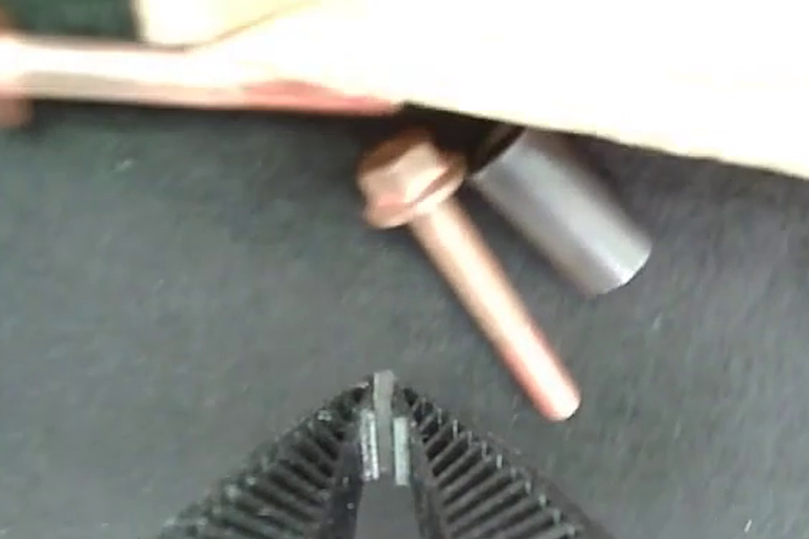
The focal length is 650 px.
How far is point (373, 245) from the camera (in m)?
0.126
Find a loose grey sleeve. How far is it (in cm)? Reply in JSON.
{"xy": [560, 231], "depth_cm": 11.8}
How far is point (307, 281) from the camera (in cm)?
13.1
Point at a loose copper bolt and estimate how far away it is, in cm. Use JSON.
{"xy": [466, 296], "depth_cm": 12.7}
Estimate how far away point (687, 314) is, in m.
0.127
